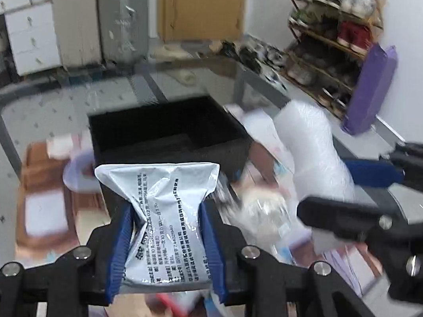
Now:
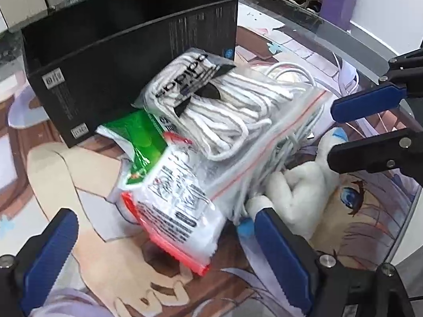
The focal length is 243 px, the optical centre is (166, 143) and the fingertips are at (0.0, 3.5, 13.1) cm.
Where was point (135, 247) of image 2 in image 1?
[142, 294]
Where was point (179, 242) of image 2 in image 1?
[170, 298]
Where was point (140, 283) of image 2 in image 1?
[139, 316]
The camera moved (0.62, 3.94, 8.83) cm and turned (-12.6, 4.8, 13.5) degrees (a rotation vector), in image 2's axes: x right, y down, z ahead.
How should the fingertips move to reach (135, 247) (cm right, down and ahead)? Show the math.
Same point in image 1: (142, 294)
Lens distortion: too large to triangulate
Depth by eye ≈ 13.2 cm
Right of the camera ≈ -1.8 cm
Down from the camera ≈ 6.1 cm
From the fingertips = (right, down, depth) − fingertips = (-1.8, 6.1, 13.2) − (0.0, 3.5, 13.1) = (-1.8, 2.6, 0.1) cm
Would closing now pinch that exact spot? no
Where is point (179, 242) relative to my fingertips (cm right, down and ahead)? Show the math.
Same point in image 1: (170, 298)
Lens distortion: too large to triangulate
Depth by eye ≈ 11.3 cm
Right of the camera ≈ 0.6 cm
Down from the camera ≈ 4.9 cm
From the fingertips = (right, down, depth) − fingertips = (0.6, 4.9, 11.3) − (0.0, 3.5, 13.1) = (0.6, 1.4, -1.8) cm
Would closing now pinch that exact spot? yes
